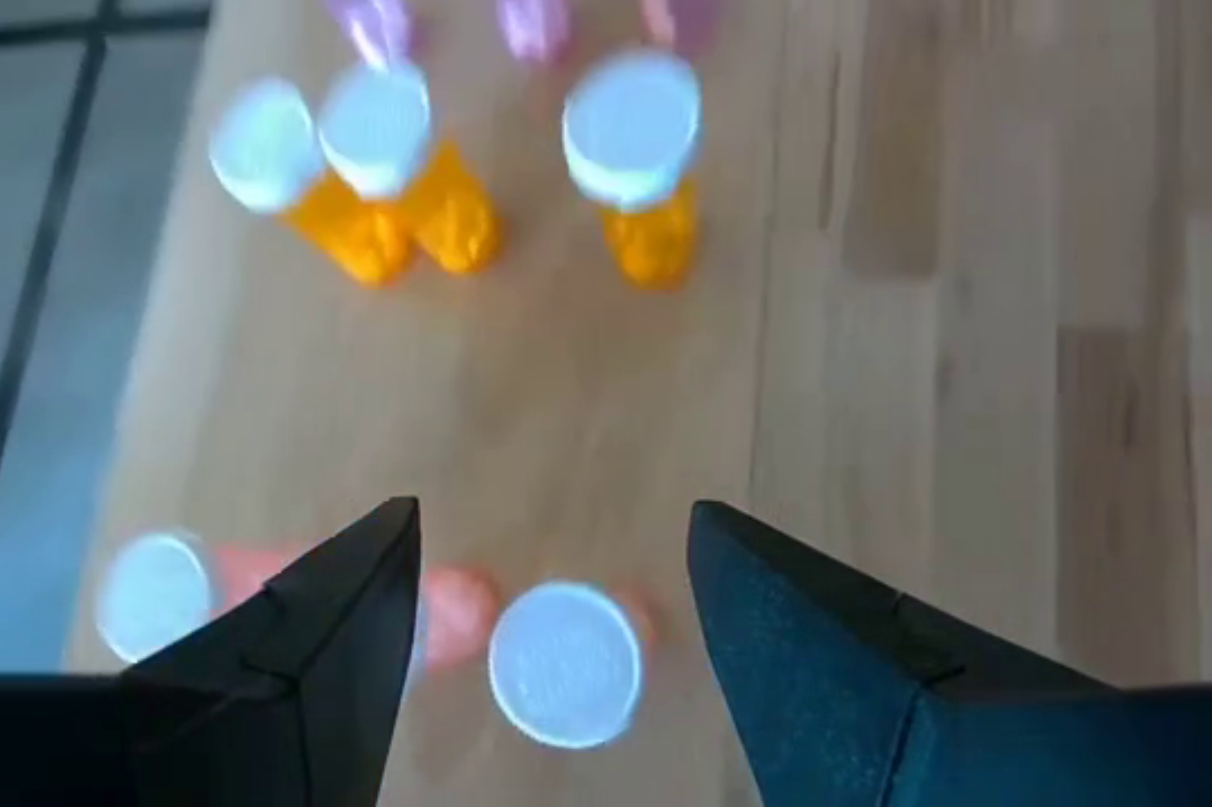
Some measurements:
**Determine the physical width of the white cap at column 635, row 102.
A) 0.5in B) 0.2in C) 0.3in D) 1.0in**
D

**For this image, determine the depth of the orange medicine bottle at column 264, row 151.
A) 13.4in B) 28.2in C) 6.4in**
C

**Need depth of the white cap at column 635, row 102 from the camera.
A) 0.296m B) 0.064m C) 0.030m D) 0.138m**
D

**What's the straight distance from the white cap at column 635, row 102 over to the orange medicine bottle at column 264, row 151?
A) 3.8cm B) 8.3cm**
B

